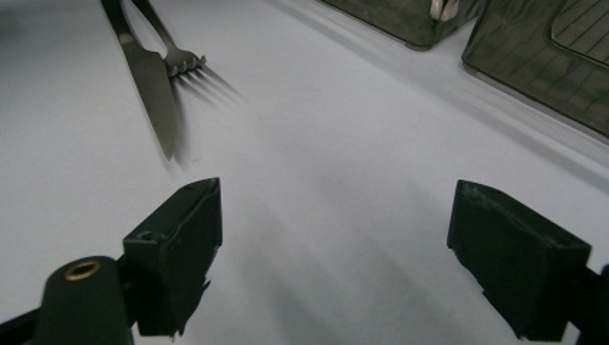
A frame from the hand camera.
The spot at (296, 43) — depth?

Approximately 21.1 centimeters.

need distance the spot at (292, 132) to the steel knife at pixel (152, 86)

Approximately 8.7 centimeters.

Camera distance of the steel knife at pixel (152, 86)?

Approximately 17.9 centimeters.

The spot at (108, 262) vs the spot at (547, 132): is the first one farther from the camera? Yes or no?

No.

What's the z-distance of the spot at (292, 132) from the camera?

Approximately 16.4 centimeters.

